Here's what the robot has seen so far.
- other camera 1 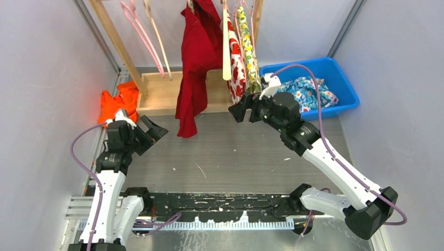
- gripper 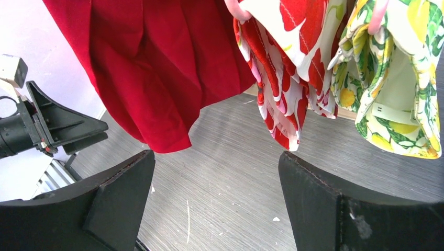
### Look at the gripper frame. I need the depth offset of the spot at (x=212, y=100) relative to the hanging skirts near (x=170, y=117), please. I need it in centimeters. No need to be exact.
by 8 cm

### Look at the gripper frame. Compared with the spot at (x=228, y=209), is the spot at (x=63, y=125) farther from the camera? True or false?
False.

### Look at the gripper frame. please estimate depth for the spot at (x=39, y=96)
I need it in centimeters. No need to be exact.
32 cm.

